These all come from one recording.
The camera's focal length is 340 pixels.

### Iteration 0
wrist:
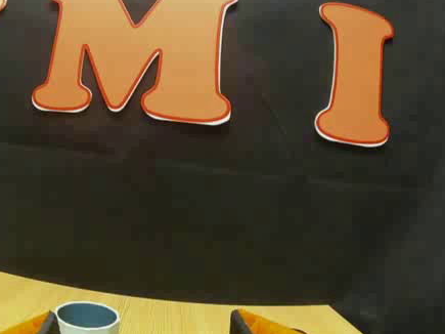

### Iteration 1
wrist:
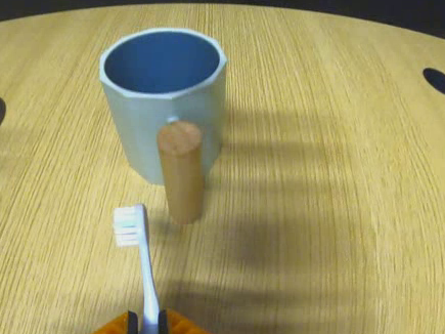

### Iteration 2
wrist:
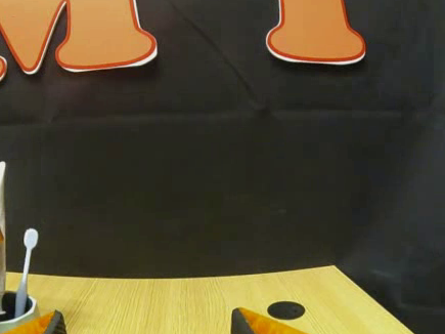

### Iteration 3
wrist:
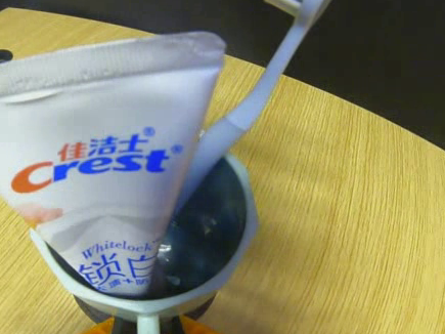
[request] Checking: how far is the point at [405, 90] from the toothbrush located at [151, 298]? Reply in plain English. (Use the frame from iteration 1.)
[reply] The toothbrush located at [151, 298] lies at a distance from the point at [405, 90] of about 14.8 inches.
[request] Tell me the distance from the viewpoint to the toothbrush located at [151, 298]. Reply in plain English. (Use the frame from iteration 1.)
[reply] The distance from the camera to the toothbrush located at [151, 298] comes out to 5.7 inches.
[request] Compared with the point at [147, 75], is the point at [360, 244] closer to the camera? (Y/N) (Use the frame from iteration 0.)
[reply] N.
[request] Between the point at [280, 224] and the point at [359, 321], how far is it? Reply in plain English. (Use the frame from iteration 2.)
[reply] The direct distance between the point at [359, 321] and the point at [280, 224] works out to 8.9 inches.
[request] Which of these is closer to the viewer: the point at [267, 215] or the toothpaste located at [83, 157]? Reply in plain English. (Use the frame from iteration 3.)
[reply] Comparing the point at [267, 215] and the toothpaste located at [83, 157], the smaller distance from the camera belongs to the toothpaste located at [83, 157].
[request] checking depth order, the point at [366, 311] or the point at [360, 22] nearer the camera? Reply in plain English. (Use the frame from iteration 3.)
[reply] Of the point at [366, 311] and the point at [360, 22], the lower depth value goes to the point at [366, 311].
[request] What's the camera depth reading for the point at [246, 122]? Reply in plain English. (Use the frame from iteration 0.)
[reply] Measured from the camera, the point at [246, 122] is 22.8 inches away.
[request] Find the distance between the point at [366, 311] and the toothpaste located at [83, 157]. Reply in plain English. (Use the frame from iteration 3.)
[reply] Straight-line distance, the point at [366, 311] to the toothpaste located at [83, 157]: 9.7 inches.
